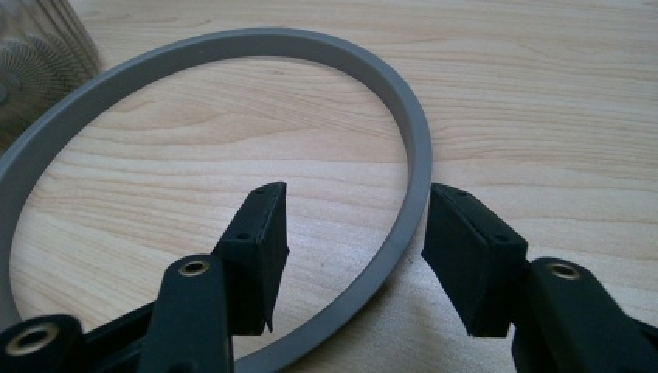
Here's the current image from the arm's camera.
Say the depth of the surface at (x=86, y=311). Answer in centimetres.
12.9 centimetres
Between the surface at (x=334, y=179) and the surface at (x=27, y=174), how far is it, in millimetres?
158 millimetres
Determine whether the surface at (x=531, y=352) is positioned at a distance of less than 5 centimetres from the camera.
No
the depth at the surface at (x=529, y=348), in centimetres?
6.4 centimetres
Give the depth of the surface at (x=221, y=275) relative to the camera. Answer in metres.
0.064 metres
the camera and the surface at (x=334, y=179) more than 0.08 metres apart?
Yes
